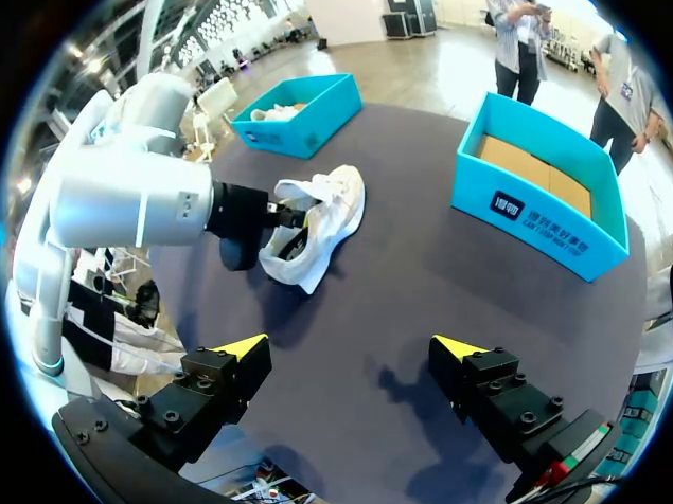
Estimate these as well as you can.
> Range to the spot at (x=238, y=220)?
Approx. 0.248 meters.
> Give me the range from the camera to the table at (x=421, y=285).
Approx. 0.361 meters.
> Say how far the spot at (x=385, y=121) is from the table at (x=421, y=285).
Approx. 0.508 meters.
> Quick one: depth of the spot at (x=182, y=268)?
Approx. 0.613 meters.
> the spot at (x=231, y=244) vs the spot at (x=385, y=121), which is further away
The spot at (x=385, y=121).
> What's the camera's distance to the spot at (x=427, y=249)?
Approx. 0.383 meters.
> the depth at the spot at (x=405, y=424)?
Approx. 0.268 meters.
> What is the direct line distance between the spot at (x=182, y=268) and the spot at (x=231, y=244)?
Approx. 0.504 meters.
